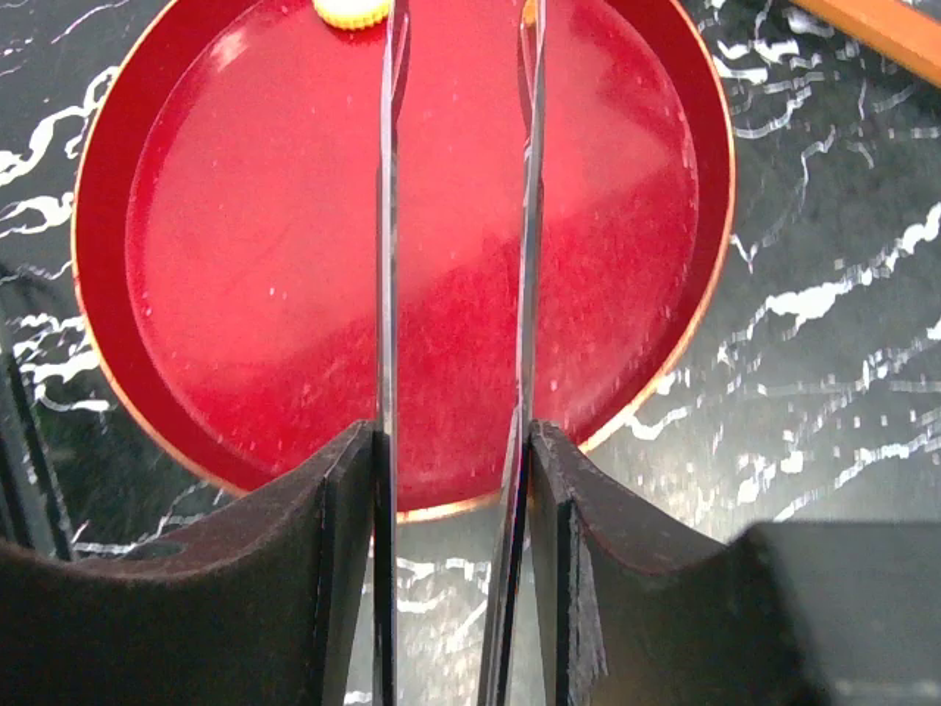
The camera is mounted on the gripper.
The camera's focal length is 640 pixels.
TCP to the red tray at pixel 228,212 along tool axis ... 7.0in
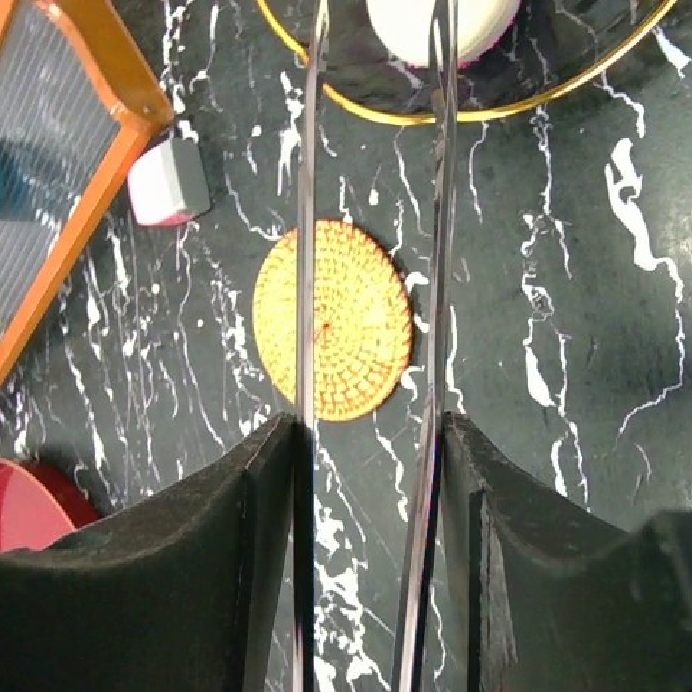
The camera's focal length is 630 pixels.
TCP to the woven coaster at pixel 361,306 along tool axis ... 5.6in
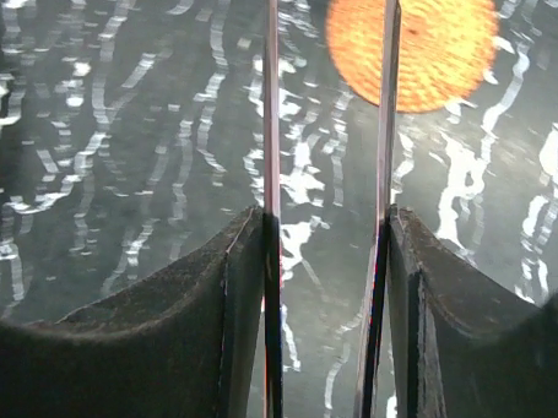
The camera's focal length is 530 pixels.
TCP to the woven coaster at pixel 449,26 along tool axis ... 7.8in
